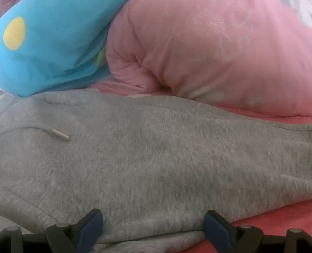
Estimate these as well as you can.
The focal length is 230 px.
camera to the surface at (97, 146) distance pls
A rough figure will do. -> 21 centimetres
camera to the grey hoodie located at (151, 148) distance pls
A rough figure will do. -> 20 centimetres
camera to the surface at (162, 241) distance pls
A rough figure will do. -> 12 centimetres
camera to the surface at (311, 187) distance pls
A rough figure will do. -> 15 centimetres
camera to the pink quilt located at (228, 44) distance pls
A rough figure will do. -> 28 centimetres
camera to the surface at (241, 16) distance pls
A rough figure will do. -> 29 centimetres
